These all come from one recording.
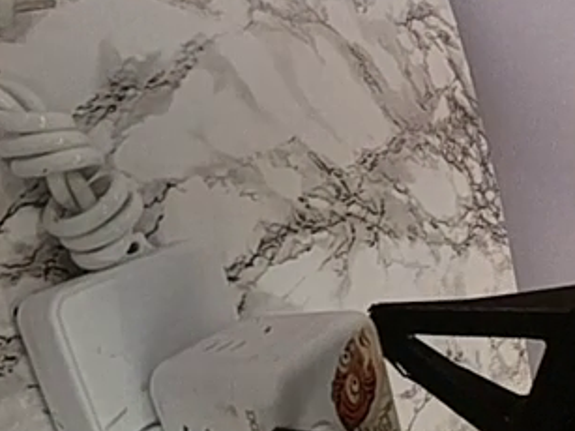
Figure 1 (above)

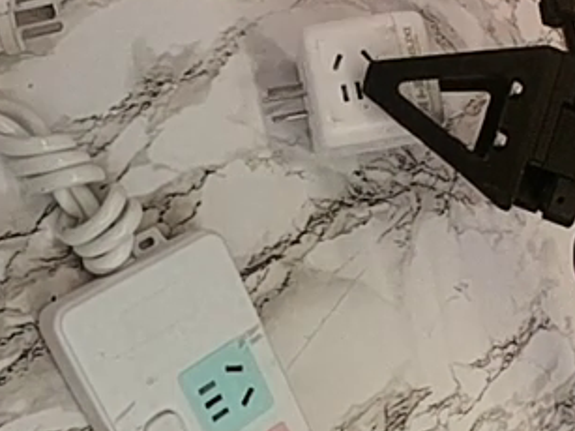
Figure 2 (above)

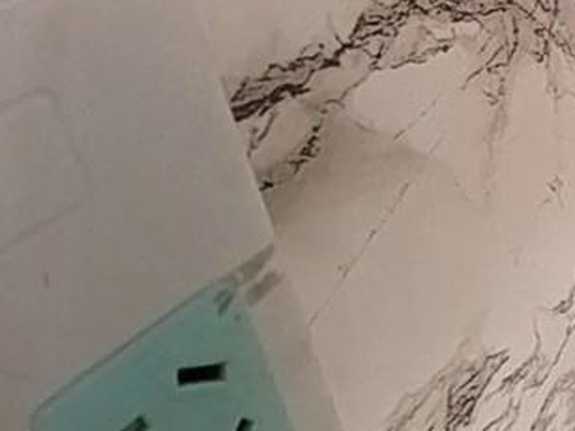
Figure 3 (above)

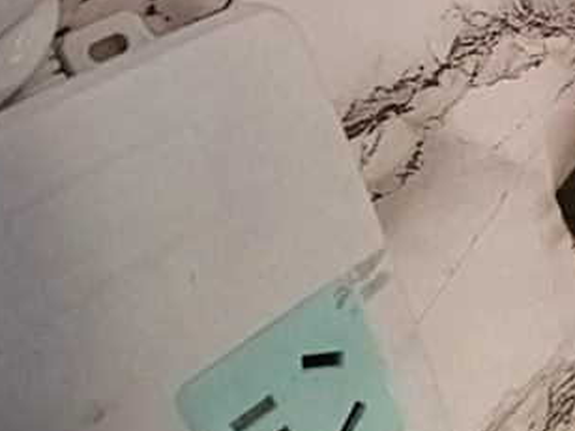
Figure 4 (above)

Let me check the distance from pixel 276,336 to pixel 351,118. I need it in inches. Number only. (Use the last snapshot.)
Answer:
2.4
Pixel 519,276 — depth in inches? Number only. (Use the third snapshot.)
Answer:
8.3
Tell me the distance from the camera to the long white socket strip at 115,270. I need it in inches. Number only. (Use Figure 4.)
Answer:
3.1
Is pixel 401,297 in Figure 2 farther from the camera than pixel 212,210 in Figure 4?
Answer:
yep
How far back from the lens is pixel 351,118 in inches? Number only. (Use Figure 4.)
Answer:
5.4
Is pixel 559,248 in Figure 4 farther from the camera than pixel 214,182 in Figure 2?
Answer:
nope
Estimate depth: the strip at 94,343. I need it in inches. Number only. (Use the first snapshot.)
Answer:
7.5
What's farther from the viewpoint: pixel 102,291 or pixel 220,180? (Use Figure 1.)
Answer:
pixel 220,180
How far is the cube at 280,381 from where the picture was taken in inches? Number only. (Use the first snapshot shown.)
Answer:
6.7
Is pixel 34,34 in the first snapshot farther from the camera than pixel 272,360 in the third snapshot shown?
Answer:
yep
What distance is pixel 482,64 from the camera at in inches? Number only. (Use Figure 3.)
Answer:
7.3
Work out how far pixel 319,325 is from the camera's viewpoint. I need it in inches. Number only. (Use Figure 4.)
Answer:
3.8
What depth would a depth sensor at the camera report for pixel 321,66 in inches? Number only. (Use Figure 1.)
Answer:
15.1
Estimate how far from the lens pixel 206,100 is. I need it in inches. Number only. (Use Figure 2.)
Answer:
11.5
